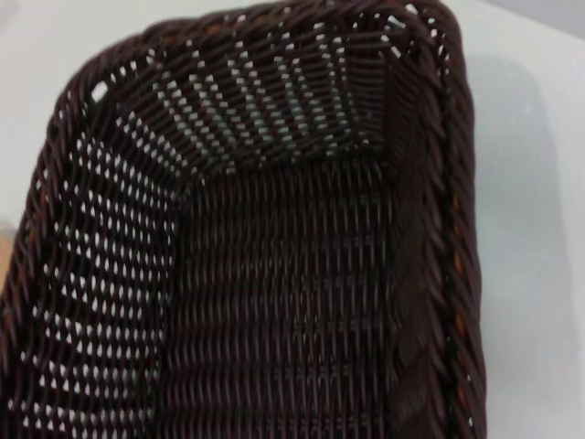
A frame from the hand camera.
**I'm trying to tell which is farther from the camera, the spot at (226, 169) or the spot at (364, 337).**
the spot at (226, 169)

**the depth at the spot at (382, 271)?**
approx. 27.6 cm

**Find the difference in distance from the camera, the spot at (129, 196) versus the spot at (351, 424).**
approx. 4.2 cm

